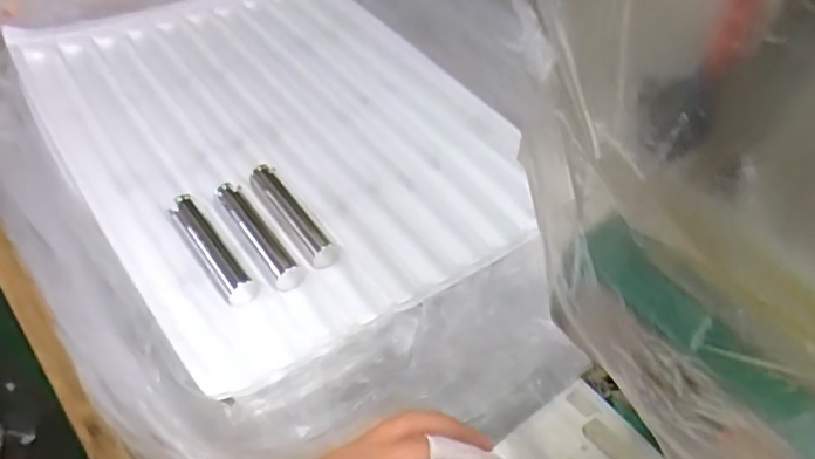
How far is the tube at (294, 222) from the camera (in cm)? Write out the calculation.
Edge pixels: (254, 168), (331, 264)
Actual size ≈ 8.7 cm
Size in the image = sqrt((331 - 254)^2 + (264 - 168)^2) = 123 px
Focal length ≈ 660 px
Depth = focal length * actual size / size in the image = 660 * 8.7 / 123 = 46.7 cm
